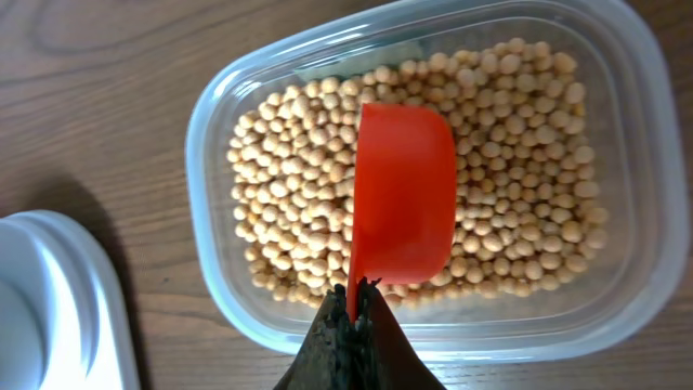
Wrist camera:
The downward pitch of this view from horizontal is 71 degrees.
